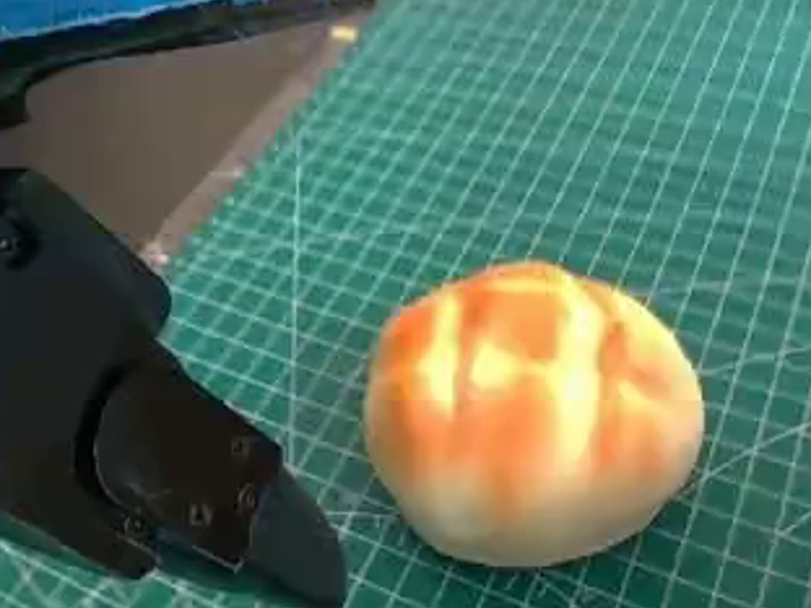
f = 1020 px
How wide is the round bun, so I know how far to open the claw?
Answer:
~2.9 in
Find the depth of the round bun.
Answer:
~8.4 in
